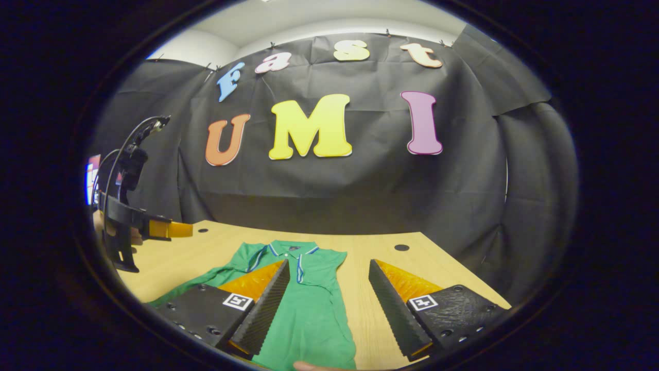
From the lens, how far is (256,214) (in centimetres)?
68.6

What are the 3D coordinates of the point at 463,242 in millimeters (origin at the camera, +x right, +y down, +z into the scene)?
(584, 262, 511)

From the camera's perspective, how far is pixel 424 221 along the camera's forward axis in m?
0.605

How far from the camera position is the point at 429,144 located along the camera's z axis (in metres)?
0.513

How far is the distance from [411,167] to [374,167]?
14.2cm

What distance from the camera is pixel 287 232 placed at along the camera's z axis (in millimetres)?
684

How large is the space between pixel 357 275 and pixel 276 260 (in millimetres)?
236

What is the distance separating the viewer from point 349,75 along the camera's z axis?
1.973ft

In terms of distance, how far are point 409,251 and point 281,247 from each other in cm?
43.8

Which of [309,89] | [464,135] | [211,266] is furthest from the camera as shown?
[309,89]

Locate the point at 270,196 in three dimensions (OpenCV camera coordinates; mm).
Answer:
(-251, 31, 657)

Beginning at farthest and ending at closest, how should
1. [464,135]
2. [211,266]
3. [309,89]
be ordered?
[309,89], [464,135], [211,266]

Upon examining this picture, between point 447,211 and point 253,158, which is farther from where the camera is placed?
point 253,158

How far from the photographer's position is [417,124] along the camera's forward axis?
516 mm

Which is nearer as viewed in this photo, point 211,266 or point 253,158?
point 211,266

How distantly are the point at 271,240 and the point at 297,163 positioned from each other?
362mm

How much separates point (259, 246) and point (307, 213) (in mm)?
247

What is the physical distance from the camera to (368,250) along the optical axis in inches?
20.18

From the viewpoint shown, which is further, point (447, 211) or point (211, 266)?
point (447, 211)

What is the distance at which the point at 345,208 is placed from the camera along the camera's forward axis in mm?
633

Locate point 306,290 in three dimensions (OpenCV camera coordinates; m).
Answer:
(-0.055, 0.259, 0.307)

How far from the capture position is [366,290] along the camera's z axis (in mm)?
306

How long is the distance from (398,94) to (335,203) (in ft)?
1.976
